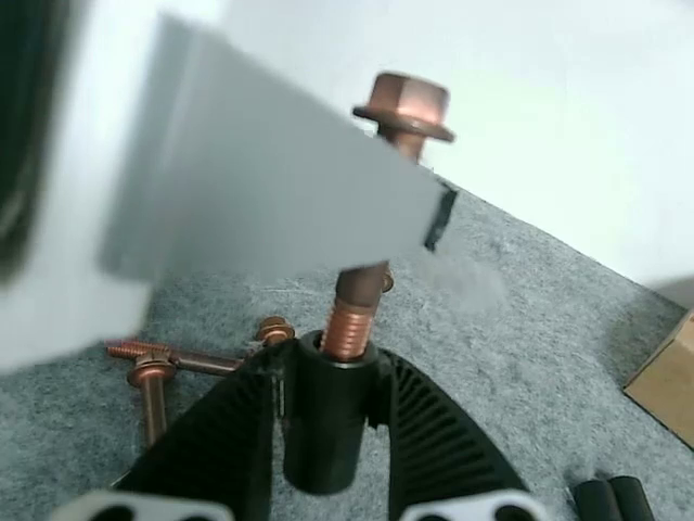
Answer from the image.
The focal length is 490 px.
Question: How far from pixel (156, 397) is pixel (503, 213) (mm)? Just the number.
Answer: 373

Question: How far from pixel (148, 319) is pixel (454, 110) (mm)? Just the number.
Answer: 348

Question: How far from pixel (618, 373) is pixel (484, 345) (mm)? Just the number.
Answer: 99

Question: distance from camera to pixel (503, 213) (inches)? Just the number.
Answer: 19.1

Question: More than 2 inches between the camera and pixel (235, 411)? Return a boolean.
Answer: True

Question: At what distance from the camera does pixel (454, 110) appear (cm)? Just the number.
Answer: 47.3

